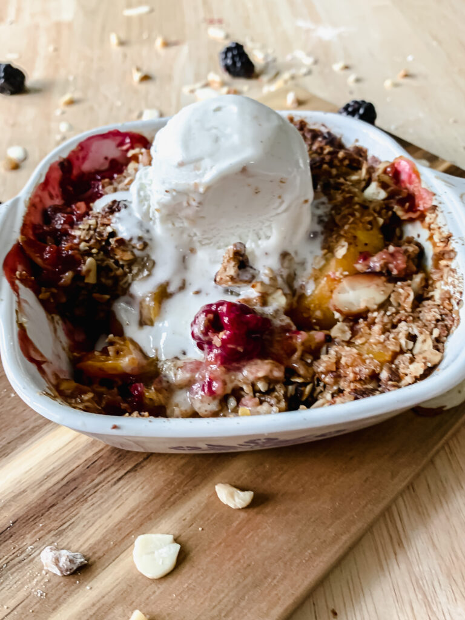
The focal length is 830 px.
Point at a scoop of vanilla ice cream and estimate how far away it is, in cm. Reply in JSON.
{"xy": [212, 210], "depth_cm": 28.1}
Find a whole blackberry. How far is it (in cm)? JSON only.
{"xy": [359, 110], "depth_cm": 36.5}
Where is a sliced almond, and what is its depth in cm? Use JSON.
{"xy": [360, 293], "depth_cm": 27.7}
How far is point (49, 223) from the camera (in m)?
0.300
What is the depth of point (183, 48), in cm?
48.0
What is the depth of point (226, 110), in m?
0.276
